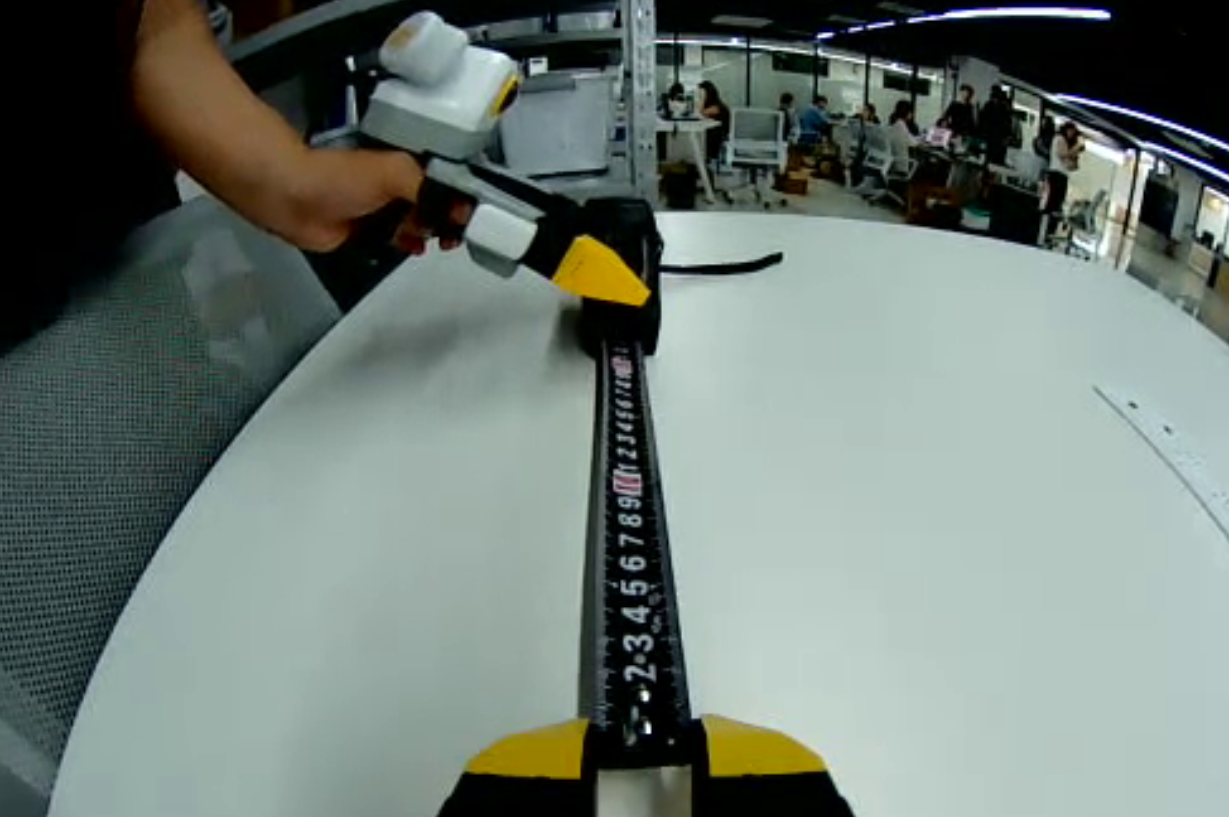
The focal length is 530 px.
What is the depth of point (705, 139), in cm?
357.7
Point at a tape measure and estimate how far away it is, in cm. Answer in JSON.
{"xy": [632, 616], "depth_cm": 14.3}
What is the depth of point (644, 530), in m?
0.174
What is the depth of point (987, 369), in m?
0.295
